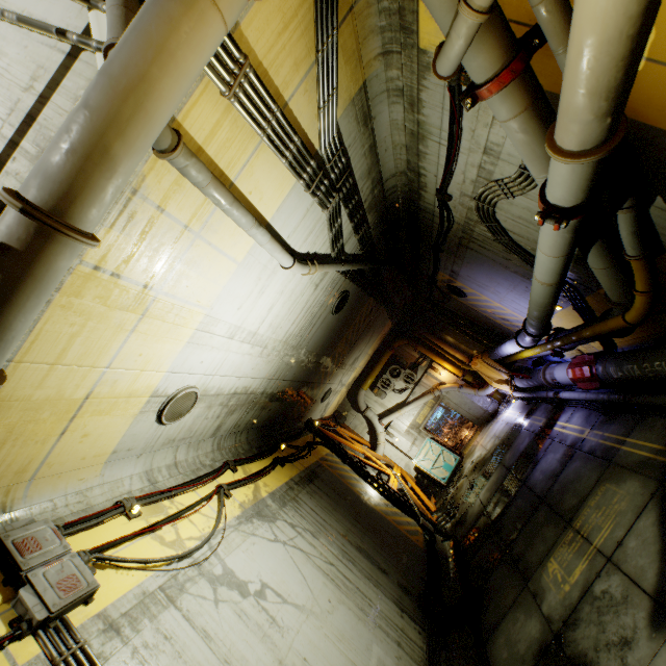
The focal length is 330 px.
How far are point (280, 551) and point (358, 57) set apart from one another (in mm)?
8618

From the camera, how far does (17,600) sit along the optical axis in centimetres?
339

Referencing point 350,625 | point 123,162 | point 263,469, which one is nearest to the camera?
point 123,162

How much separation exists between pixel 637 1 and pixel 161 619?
728 centimetres

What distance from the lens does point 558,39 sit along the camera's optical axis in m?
3.23

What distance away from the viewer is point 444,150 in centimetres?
623

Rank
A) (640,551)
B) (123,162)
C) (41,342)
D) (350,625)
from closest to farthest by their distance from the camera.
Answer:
(123,162) → (41,342) → (640,551) → (350,625)

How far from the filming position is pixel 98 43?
3.13m

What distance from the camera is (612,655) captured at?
4.34 meters

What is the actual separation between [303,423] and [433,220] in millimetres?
9788

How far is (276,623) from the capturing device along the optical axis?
509 cm

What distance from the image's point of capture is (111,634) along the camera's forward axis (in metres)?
3.71

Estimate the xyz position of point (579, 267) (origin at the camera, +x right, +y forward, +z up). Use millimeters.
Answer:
(5119, 6926, 1353)

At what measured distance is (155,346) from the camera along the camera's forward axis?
476cm

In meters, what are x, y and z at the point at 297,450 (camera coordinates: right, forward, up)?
(-1.27, 11.73, -4.13)

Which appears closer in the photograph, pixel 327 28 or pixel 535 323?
pixel 327 28

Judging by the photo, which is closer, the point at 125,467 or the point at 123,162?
the point at 123,162

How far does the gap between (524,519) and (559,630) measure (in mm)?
3216

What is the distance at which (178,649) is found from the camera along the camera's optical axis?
3.97 m

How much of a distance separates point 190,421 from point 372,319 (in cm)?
955

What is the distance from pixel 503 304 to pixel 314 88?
929cm

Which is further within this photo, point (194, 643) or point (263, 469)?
point (263, 469)

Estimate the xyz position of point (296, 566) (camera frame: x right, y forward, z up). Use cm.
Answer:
(-72, 646, -454)
